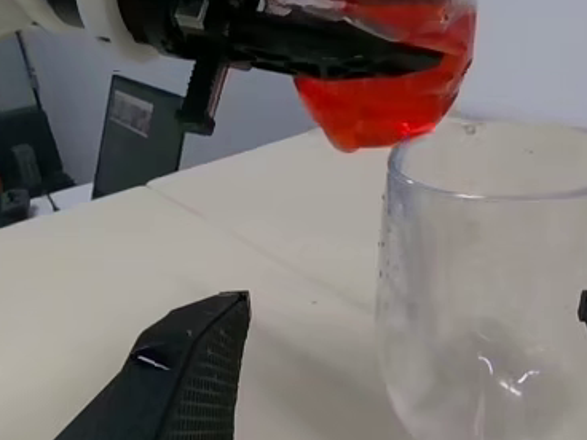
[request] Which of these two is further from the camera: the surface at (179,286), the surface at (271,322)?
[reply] surface at (179,286)
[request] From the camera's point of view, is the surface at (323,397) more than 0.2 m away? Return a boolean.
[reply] true
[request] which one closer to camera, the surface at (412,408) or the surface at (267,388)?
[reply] surface at (412,408)
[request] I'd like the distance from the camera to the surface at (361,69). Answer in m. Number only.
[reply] 0.231
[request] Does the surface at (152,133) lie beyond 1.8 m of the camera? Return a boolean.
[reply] false
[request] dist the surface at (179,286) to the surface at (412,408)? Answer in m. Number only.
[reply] 0.348
